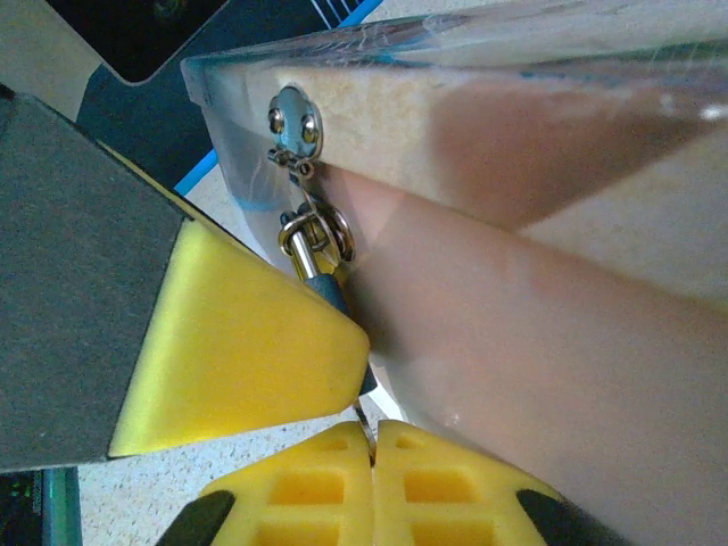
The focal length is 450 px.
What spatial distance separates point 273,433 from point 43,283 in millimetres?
217

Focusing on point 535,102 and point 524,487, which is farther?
point 524,487

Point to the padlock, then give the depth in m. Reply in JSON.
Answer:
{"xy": [328, 286], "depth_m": 0.090}

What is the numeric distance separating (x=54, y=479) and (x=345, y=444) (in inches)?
14.60

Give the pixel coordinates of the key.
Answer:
(362, 412)

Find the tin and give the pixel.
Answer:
[546,341]

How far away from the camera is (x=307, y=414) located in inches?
2.90

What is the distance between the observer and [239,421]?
66 mm

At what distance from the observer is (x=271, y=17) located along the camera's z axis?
578mm

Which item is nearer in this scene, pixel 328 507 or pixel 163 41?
pixel 328 507

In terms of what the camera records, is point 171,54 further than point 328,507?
Yes

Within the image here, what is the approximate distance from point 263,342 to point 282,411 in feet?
0.040

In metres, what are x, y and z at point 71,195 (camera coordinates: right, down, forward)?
(-0.040, -0.011, 0.060)

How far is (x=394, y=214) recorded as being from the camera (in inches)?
2.73

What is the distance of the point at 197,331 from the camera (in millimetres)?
61

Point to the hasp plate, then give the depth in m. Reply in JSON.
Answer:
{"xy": [295, 121], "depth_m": 0.080}

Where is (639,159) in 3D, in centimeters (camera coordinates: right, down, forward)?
(2.2, -1.0, 3.6)

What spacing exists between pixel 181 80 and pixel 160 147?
8.8 cm

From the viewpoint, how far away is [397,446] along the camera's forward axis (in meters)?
0.079

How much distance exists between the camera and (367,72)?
61 millimetres

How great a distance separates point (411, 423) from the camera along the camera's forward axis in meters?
0.094
